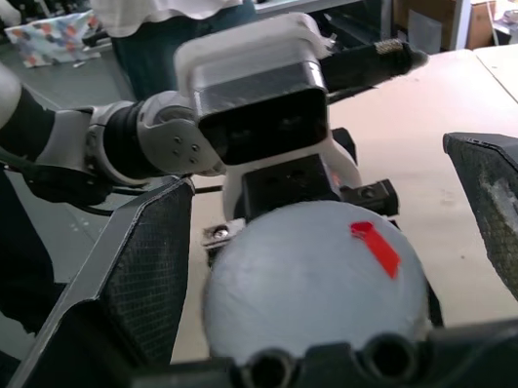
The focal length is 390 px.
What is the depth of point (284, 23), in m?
0.123
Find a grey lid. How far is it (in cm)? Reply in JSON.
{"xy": [296, 285], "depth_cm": 8.1}
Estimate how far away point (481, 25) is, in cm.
121.4
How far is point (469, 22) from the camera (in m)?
1.207
